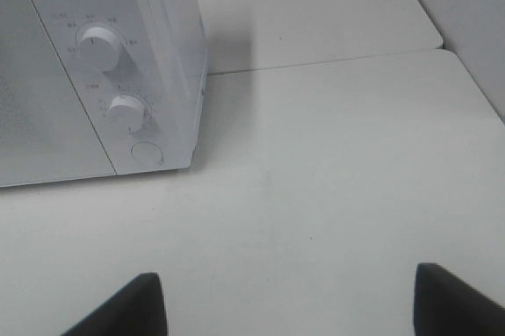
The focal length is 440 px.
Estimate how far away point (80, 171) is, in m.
0.53
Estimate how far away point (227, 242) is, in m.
0.47
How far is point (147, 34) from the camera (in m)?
0.41
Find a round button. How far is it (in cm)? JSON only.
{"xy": [100, 46], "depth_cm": 40.5}
